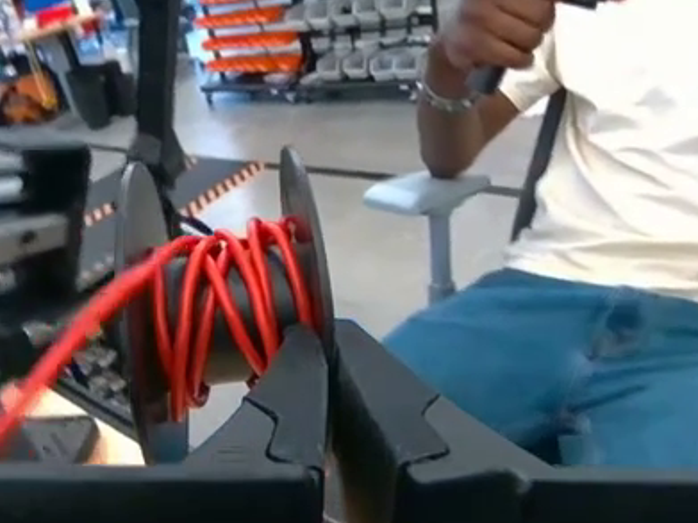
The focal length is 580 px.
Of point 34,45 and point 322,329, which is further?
point 34,45

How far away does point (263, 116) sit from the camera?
380.5 centimetres

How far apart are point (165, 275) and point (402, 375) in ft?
0.176

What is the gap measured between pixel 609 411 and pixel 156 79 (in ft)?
2.026

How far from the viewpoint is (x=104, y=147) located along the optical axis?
12.470ft

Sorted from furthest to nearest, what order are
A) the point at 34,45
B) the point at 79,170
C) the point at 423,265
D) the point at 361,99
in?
the point at 34,45, the point at 361,99, the point at 423,265, the point at 79,170

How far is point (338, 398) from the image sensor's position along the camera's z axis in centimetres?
8.6

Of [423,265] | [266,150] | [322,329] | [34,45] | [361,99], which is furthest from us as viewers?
[34,45]

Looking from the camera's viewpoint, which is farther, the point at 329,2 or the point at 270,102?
the point at 270,102

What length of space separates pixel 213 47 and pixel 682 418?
391.9 cm

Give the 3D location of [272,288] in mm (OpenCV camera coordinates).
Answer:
(-15, 5, 111)

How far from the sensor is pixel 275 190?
2.770 meters

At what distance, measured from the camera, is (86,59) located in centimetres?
441.9

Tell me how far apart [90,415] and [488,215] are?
1811mm

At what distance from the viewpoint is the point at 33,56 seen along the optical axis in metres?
4.362

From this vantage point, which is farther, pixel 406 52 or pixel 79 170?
pixel 406 52

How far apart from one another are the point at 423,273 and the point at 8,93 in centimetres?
423.8

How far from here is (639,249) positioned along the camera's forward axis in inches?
29.41

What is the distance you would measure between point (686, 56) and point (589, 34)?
11.8 cm

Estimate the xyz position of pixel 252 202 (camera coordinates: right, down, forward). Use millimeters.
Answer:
(-460, -278, 2687)

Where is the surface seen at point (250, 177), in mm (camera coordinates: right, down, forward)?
(-515, -435, 2953)

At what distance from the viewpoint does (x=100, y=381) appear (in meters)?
0.712

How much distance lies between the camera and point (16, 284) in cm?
16.3
